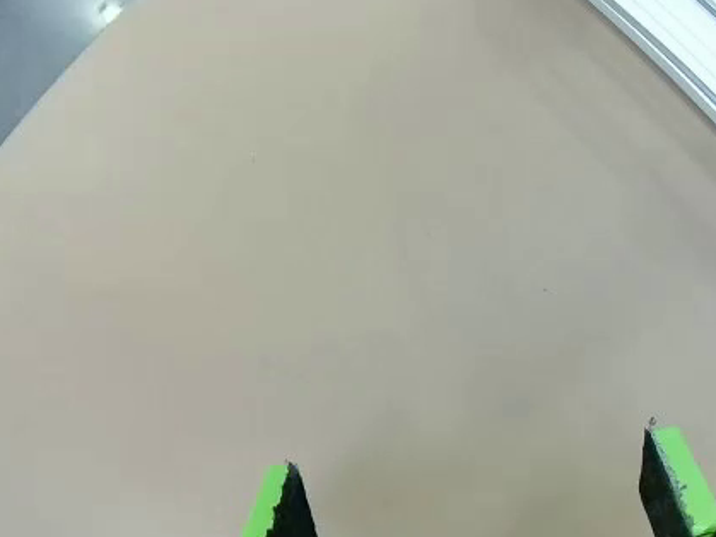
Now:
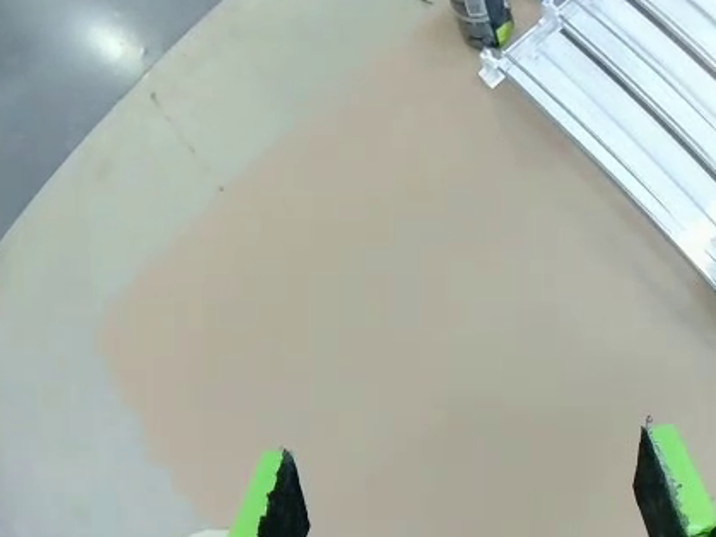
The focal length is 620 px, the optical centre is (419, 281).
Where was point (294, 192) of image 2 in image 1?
[106, 121]
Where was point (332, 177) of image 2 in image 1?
[162, 91]
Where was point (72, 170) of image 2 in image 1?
[21, 138]
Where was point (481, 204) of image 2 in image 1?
[414, 131]
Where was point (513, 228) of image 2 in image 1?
[478, 179]
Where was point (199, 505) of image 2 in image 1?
out of view
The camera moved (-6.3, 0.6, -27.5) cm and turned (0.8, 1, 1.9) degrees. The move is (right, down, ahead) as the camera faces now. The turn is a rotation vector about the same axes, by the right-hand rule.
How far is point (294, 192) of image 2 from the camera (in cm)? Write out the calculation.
Same point in image 1: (106, 121)
Lens distortion: too large to triangulate
Estimated depth ≈ 58.0 cm
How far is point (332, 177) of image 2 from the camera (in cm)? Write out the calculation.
Same point in image 1: (162, 91)
Lens distortion: too large to triangulate
Estimated depth ≈ 57.3 cm
